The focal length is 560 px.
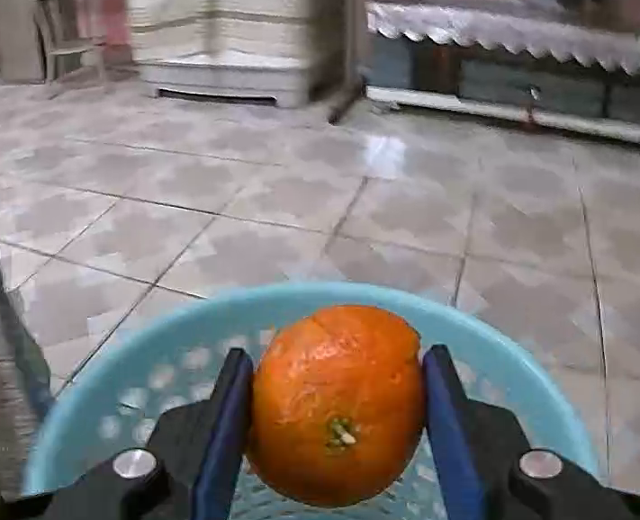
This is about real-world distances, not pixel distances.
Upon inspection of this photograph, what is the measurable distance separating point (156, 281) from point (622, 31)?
1.633 metres

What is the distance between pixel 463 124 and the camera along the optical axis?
183.7 centimetres

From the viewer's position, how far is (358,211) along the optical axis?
1.364 metres

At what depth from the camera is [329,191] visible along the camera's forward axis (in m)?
1.455

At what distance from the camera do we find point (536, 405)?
256 millimetres

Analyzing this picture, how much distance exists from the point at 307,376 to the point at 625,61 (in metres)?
1.863

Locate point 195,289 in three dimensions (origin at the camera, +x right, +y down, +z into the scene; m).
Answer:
(-0.255, 0.062, 1.121)

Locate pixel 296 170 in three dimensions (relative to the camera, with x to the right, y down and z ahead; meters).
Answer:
(-0.067, -0.253, 1.558)

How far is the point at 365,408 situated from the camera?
0.350ft

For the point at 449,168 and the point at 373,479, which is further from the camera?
the point at 449,168

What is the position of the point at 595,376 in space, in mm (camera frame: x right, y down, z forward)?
(487, 216, 889)

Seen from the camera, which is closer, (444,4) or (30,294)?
(30,294)

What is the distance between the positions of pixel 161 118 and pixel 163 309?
3.581ft

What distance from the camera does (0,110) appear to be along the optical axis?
2.126 metres

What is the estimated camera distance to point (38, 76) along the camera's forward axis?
2412 mm

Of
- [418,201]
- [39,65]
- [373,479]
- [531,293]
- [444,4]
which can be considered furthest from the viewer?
[39,65]

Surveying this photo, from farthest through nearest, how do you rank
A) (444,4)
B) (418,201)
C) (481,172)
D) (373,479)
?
(444,4), (481,172), (418,201), (373,479)

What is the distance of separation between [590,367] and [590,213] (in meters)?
0.586

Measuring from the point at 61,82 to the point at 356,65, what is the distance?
1451 mm

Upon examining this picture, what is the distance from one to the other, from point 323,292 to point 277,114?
66.73 inches

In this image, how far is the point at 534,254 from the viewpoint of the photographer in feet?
3.941

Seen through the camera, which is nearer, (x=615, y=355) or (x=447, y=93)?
(x=615, y=355)

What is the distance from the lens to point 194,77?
1.978 metres
